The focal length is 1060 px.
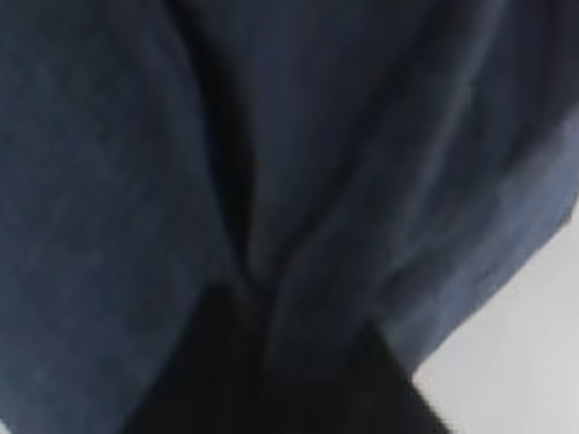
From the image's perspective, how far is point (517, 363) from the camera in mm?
229

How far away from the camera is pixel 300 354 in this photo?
10.1 centimetres

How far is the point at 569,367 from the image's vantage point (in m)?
0.23

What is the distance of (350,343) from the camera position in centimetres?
10.9

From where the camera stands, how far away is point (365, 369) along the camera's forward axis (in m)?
0.10

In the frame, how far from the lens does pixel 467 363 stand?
0.746ft

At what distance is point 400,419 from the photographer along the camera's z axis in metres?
0.09

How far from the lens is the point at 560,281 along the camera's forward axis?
9.17 inches
